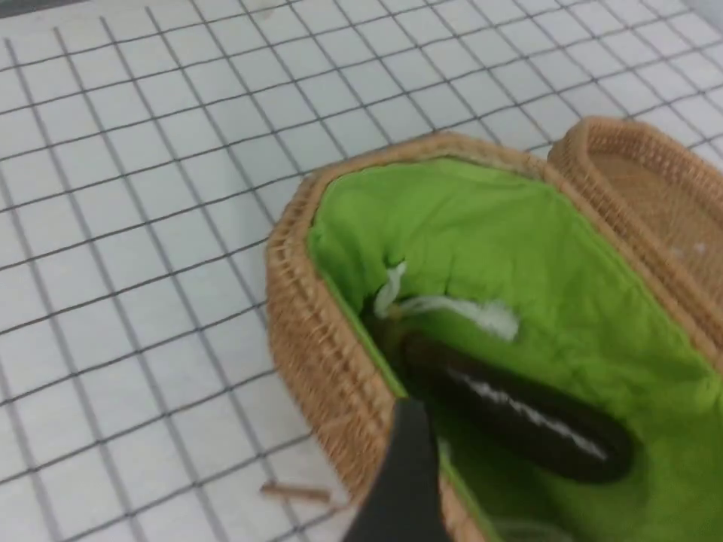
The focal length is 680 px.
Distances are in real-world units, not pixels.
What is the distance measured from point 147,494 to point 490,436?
0.629 feet

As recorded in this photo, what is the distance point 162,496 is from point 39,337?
0.429 feet

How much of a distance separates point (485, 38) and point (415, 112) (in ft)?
0.398

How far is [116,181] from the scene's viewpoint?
1.614 ft

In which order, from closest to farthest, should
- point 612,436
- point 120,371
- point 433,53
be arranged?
1. point 612,436
2. point 120,371
3. point 433,53

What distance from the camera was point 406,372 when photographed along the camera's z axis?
394 mm

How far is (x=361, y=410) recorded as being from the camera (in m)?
0.285

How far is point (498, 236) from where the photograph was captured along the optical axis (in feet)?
1.293

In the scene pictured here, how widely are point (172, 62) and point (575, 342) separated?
15.50 inches

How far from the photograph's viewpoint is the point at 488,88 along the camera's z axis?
584mm

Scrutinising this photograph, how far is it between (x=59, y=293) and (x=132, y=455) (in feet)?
0.403

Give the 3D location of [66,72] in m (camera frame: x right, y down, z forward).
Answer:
(-0.238, -0.160, 0.551)

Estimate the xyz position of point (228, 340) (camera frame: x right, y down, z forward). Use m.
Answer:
(-0.084, 0.044, 0.428)

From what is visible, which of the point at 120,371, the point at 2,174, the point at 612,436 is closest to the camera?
the point at 612,436

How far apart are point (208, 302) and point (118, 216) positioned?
98mm

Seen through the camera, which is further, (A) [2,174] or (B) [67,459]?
(A) [2,174]

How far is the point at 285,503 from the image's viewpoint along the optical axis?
1.237 feet

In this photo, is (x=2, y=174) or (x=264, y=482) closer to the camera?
(x=264, y=482)

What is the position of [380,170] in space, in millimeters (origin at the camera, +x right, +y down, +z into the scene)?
(10, -51, 350)

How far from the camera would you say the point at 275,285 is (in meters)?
0.325

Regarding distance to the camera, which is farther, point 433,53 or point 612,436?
point 433,53

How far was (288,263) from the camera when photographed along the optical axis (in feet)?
1.037

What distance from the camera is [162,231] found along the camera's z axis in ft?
1.545
